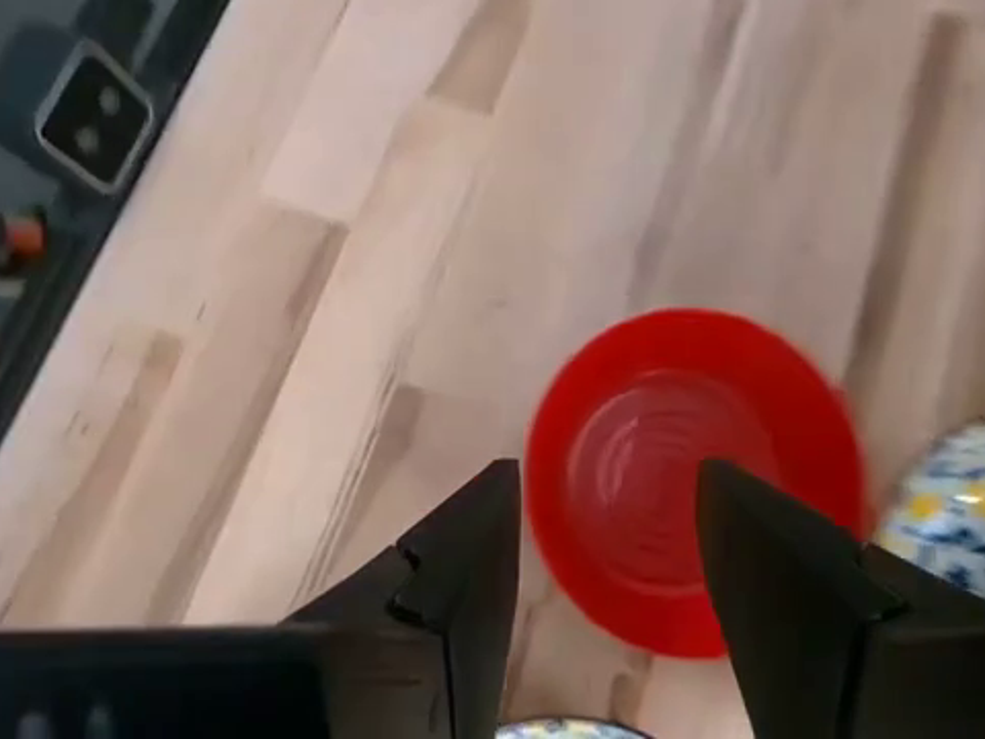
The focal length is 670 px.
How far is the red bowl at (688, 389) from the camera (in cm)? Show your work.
Physical size ≈ 12.3 cm
Edge pixels: (558, 583), (809, 365)
Size in pixels = √((809 - 558)² + (583 - 365)²) = 332 px
Distance = focal length · physical size / size in pixels = 670 · 12.3 / 332 = 24.8 cm
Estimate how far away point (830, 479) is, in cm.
24.8
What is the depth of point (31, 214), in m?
0.276
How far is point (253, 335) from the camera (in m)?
0.276
